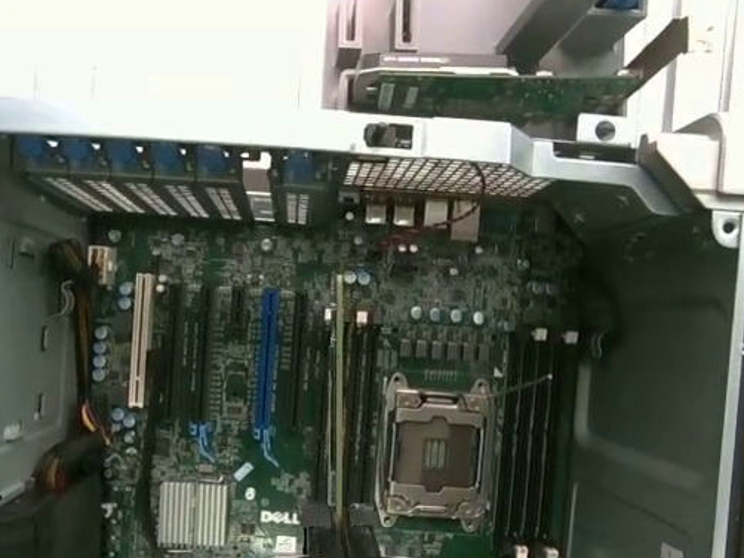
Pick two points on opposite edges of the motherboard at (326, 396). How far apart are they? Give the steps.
Actual size ~ 30.7 cm
Edge pixels: (99, 407), (564, 386)
Size in the image = sqrt((564 - 99)**2 + (407 - 386)**2) = 465 px
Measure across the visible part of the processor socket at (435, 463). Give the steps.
Actual size ~ 8.3 cm
Edge pixels: (430, 516), (442, 392)
Size in the image = sqrt((442 - 430)**2 + (516 - 392)**2) = 125 px
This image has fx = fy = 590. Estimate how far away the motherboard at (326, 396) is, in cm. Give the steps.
Depth = focal length * actual size / size in the image = 590 * 30.7 / 465 = 39.0 cm
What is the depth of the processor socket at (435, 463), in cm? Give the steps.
Depth = focal length * actual size / size in the image = 590 * 8.3 / 125 = 39.2 cm
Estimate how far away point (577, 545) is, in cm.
37.8
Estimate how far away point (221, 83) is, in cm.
40.0
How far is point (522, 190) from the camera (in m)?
0.34
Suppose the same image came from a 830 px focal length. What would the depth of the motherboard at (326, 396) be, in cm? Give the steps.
Depth = focal length * actual size / size in the image = 830 * 30.7 / 465 = 54.8 cm
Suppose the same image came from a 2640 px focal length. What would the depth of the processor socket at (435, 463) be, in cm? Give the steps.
Depth = focal length * actual size / size in the image = 2640 * 8.3 / 125 = 175.3 cm
